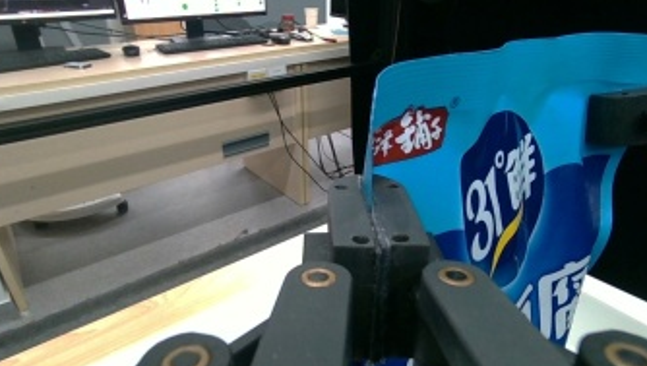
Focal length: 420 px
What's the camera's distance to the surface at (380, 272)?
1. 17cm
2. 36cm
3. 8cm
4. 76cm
3
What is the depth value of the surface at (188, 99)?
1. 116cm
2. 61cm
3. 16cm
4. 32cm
1
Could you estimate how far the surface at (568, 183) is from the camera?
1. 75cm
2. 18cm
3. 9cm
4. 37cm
2
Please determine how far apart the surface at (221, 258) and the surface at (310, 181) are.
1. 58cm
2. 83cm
1
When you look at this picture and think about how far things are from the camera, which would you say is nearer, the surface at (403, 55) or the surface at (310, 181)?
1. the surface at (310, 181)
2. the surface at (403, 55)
2
